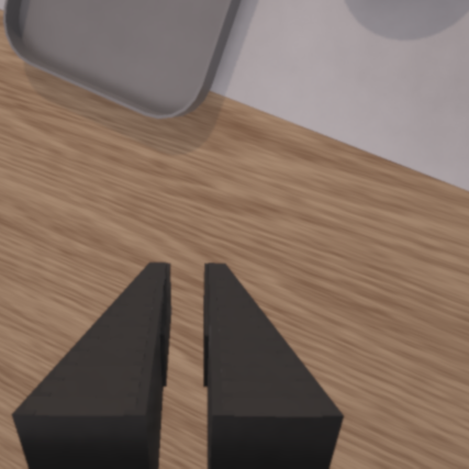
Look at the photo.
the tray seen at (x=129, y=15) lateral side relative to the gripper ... left
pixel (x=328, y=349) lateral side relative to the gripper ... right
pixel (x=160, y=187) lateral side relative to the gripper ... left
